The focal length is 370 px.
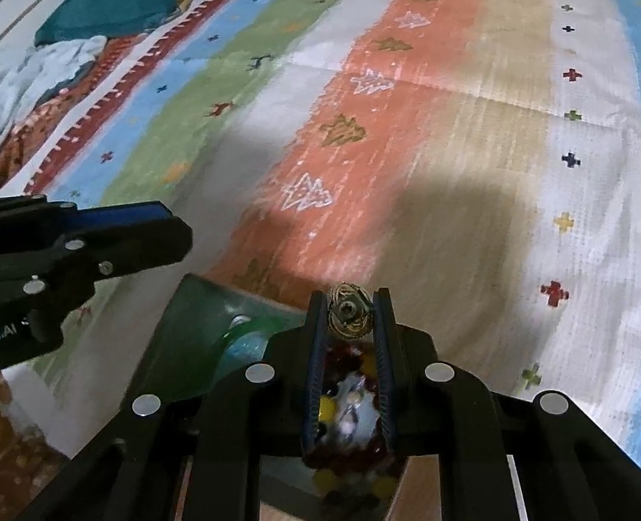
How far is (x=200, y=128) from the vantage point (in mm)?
349

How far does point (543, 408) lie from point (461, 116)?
274 mm

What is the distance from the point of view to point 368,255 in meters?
0.246

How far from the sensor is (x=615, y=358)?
168mm

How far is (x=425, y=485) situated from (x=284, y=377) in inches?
5.63

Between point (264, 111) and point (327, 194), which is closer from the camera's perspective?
point (327, 194)

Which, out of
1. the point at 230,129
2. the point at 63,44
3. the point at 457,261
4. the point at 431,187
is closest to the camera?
the point at 457,261

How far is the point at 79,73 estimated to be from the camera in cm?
50.4

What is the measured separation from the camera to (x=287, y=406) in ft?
0.257

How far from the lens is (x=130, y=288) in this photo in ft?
0.901

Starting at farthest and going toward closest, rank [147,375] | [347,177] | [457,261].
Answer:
[347,177], [457,261], [147,375]

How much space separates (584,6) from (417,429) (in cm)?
55.0

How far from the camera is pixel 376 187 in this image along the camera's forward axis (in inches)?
10.62

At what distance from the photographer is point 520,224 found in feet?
0.747

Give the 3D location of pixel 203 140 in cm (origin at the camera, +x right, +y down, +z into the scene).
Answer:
(-11.7, -11.4, 33.8)

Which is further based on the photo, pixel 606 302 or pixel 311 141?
pixel 311 141

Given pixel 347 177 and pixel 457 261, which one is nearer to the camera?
pixel 457 261

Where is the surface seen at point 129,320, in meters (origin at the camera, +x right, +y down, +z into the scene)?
(-0.151, 0.050, 0.263)

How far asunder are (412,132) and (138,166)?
0.278 m

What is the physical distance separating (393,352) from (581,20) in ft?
1.592

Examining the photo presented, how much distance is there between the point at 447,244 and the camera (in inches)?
9.31

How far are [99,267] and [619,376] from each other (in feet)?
0.874

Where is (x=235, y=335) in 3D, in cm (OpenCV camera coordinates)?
(-5.5, 4.9, 23.4)
